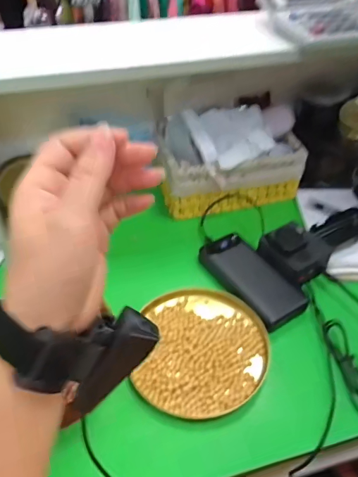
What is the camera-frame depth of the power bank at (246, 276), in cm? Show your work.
Edges: (213, 241), (293, 318)
Real size across the view ≈ 15.2 cm
Size in pixels = sqrt((293 - 213)^2 + (318 - 241)^2) = 111 px
Focal length ≈ 400 px
Depth = focal length * real size / size in pixels = 400 * 15.2 / 111 = 54.8 cm
